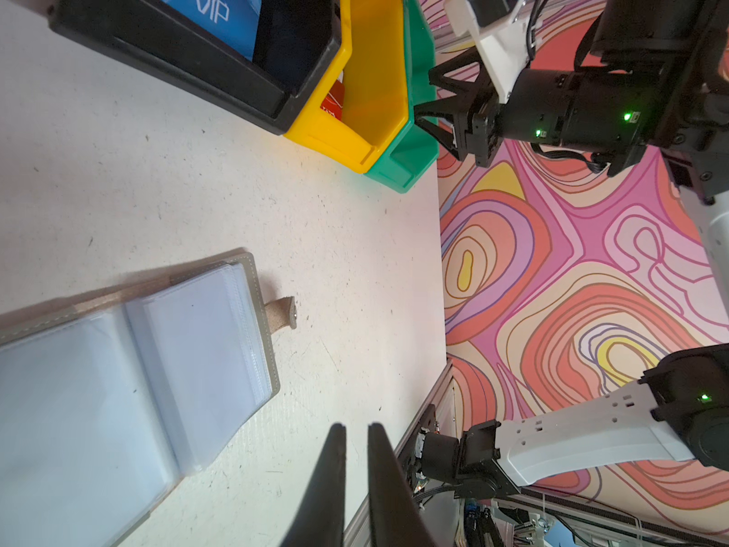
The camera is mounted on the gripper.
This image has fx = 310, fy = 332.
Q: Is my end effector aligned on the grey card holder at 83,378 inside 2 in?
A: No
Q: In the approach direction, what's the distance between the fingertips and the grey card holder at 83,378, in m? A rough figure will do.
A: Around 0.04 m
